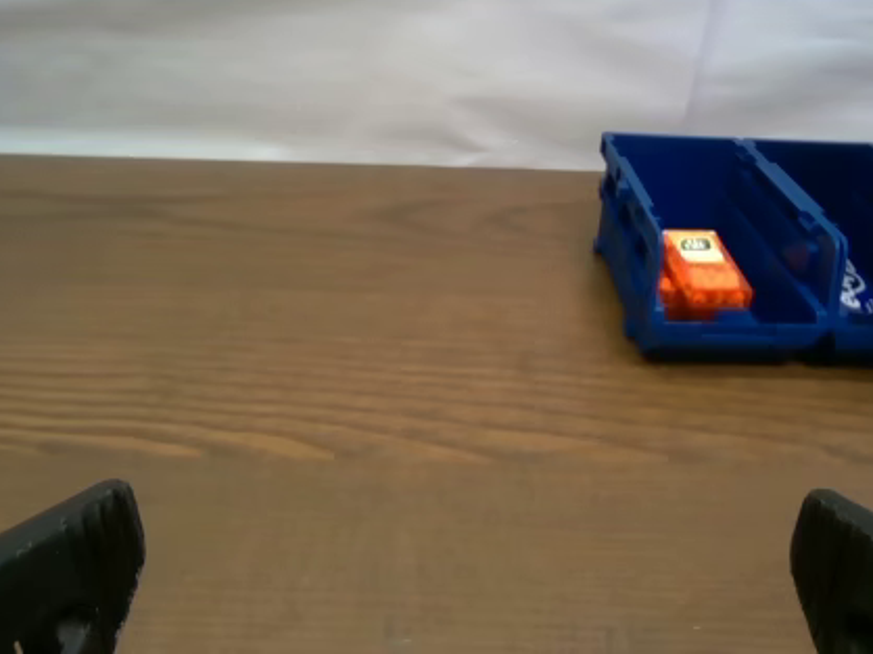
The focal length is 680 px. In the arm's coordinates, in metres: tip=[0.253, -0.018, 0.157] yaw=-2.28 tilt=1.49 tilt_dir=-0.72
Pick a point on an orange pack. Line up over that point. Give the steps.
Orange pack: at (704, 272)
Going straight down, the gripper lands: below the picture
Offset right in the picture ≈ 0.132 m
Offset up in the picture ≈ 0.275 m
Picture right, in the arm's axes = (cos(yaw), sin(yaw)) = (cos(-2.28), sin(-2.28)) = (-0.651, -0.759)
Picture up, in the arm's axes = (-sin(yaw), cos(yaw)) = (0.759, -0.651)
Move = offset right × picture right + offset up × picture up = 0.132 × (-0.651, -0.759) + 0.275 × (0.759, -0.651) = (0.123, -0.279) m
New position = tip + move = (0.253, -0.018) + (0.123, -0.279) = (0.376, -0.297) m
Length of the move = √(0.123² + (-0.279)²) = 0.305 m
Lined up before the move (within 0.02 m)? 0.305 ≥ 0.02, so no
